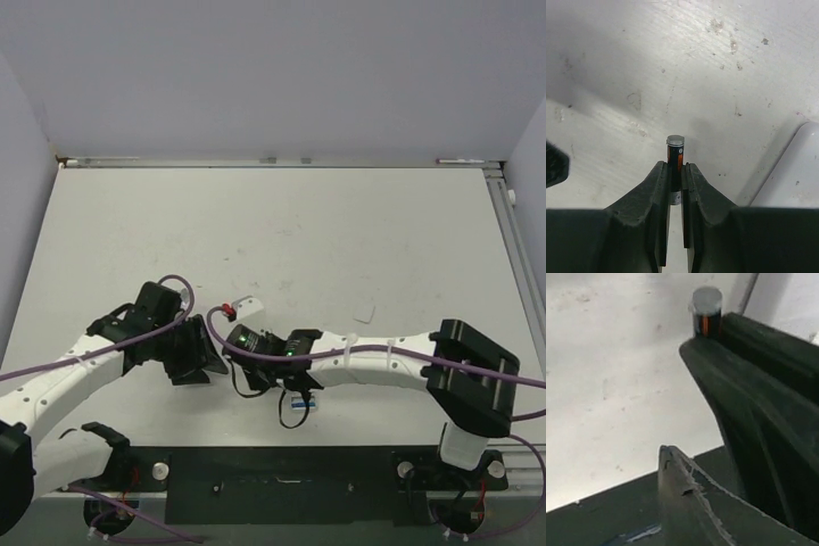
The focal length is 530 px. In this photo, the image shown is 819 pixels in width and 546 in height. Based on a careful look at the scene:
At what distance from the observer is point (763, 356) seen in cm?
18.3

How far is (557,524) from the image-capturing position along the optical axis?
28.6cm

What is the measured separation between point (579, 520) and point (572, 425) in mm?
83

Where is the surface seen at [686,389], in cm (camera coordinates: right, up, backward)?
(0.1, 1.0, -28.3)

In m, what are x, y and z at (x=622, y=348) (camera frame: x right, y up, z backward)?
(-0.026, 0.026, -0.226)

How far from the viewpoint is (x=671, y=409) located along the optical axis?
287mm

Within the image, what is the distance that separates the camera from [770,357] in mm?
181

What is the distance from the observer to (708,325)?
19.2cm

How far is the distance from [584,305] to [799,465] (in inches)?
3.78

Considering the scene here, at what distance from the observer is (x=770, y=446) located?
0.568 feet

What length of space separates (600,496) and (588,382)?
9.3cm

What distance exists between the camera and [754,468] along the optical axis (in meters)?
0.191

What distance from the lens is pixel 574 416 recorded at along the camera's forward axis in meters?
0.235

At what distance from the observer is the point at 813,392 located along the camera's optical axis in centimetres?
17.4

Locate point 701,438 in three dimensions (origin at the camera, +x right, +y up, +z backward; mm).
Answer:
(10, -18, -332)
